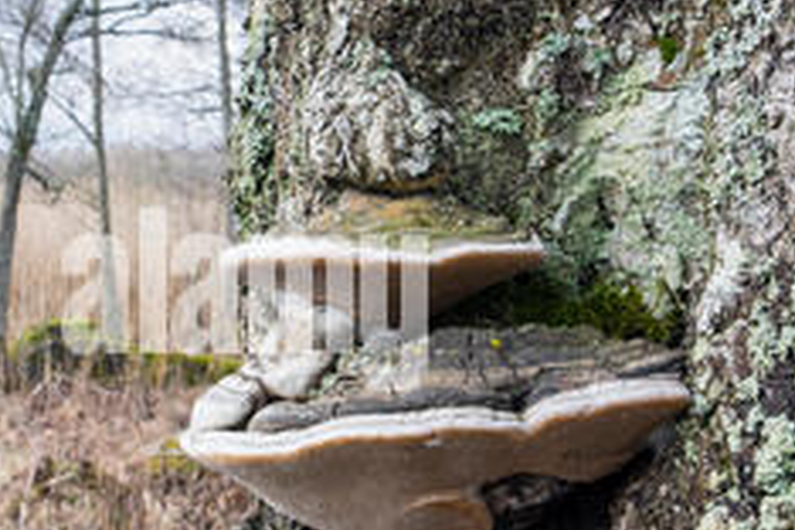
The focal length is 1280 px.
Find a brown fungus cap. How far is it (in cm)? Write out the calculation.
Pixel: (433, 460)
Edge pixels: (188, 453), (684, 405)
Size in the image = √((684 − 188)² + (453 − 405)²) = 498 px
Actual size ≈ 21.0 cm
Depth = focal length × actual size ÷ size in the image = 1280 × 21.0 ÷ 498 = 54.0 cm
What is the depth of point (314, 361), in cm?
58.1
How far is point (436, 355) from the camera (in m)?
0.554
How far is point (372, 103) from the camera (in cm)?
61.9
